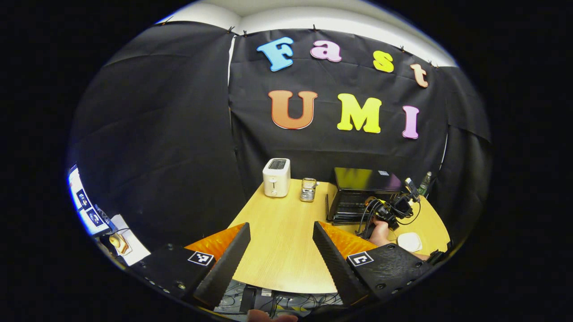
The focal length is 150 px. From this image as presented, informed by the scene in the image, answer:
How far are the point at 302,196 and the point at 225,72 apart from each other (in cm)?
93.6

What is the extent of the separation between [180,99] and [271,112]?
1.800 ft

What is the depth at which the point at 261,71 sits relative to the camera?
2.409 ft

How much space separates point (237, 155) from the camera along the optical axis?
3.079 ft

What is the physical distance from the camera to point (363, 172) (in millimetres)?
571

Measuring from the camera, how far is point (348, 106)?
76.7 cm

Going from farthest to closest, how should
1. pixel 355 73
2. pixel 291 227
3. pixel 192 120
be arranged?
pixel 355 73
pixel 192 120
pixel 291 227

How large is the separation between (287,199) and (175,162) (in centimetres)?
56.7

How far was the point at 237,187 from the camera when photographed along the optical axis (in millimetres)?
982

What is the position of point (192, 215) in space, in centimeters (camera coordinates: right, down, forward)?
(-50.4, 31.4, 60.5)

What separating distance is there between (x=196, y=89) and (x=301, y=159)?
78.5 centimetres

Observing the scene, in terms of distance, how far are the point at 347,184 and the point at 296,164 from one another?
0.498 m

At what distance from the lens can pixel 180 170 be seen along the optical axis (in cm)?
53.3

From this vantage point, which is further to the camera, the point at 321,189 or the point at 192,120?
the point at 321,189

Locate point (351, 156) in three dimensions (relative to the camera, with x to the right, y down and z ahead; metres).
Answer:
(0.425, -0.061, 0.870)

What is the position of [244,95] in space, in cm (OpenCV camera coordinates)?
(-26.8, -49.8, 78.6)

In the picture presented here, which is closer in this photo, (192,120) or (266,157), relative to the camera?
(192,120)

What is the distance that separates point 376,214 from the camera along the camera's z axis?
314 millimetres

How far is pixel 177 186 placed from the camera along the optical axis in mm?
524

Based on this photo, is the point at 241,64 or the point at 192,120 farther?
the point at 241,64

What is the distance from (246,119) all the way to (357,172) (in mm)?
719

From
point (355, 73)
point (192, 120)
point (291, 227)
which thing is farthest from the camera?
point (355, 73)

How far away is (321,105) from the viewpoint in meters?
0.790
